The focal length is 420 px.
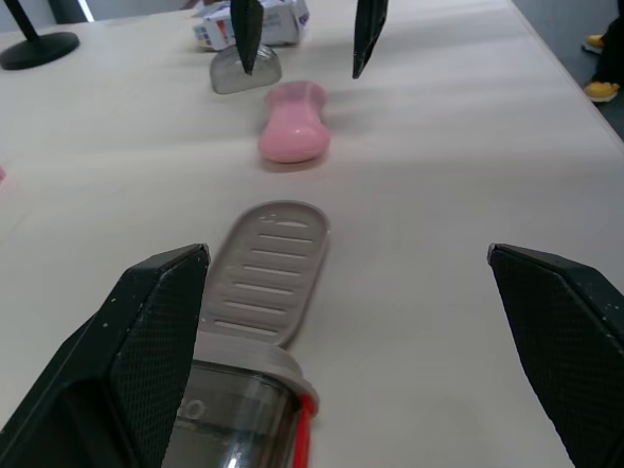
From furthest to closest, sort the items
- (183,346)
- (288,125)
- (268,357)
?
(288,125)
(268,357)
(183,346)

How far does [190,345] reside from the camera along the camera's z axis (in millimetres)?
86

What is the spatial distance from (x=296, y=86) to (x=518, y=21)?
26.1 centimetres

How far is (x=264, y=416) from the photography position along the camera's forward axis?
127mm

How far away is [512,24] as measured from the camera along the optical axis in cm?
41.6

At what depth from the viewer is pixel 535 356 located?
82mm

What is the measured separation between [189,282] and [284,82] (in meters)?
0.339

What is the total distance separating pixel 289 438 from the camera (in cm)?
13.5

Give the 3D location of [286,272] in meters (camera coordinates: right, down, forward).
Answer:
(-0.012, 0.019, 0.206)

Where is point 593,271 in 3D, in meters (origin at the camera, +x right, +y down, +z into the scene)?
(0.051, 0.007, 0.075)

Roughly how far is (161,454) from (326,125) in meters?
0.282

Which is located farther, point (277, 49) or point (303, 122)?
point (277, 49)

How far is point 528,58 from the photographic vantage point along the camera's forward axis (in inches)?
14.07

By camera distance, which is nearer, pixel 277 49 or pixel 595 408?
pixel 595 408

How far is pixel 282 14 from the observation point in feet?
1.407

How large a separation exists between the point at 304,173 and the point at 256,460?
0.194 metres

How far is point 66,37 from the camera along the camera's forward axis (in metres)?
0.579

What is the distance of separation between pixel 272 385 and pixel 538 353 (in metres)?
0.080

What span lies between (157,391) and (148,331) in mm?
11

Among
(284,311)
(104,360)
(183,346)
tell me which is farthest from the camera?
(284,311)

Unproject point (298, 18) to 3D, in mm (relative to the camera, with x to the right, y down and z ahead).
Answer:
(-14, -225, 433)

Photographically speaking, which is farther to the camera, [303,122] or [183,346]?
[303,122]

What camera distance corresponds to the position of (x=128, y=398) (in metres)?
0.062
